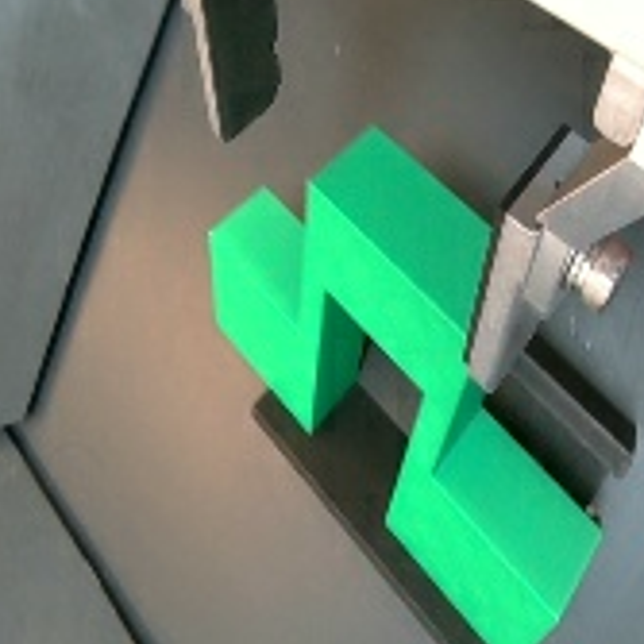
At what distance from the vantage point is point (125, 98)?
324mm

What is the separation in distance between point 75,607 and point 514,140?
0.300 m

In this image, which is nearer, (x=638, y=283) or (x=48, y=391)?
(x=638, y=283)

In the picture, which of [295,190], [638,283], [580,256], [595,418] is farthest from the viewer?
[295,190]

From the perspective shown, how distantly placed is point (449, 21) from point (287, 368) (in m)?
0.127

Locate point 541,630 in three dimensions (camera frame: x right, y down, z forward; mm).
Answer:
(69, 73, 187)

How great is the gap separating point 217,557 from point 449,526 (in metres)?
0.155

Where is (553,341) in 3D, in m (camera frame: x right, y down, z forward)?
(0.090, 0.006, 0.234)

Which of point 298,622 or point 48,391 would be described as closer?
point 298,622

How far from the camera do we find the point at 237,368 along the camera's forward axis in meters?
0.306

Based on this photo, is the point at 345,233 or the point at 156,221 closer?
the point at 345,233

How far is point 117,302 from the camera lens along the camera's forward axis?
34.5 centimetres

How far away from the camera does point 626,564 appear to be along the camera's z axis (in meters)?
0.223

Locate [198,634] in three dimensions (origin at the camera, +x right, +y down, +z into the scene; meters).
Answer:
(-0.067, 0.127, 0.322)

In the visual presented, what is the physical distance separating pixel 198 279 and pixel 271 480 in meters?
0.087

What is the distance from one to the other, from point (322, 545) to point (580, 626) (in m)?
0.115

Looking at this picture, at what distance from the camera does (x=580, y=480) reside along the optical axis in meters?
0.224

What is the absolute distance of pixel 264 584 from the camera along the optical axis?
30.1cm

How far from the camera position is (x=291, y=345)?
0.228 metres

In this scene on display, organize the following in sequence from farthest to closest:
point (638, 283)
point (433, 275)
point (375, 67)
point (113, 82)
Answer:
point (113, 82) → point (375, 67) → point (638, 283) → point (433, 275)

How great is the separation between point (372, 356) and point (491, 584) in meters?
0.091

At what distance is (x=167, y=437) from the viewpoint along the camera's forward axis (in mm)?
329

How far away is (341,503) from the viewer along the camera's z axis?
0.239m
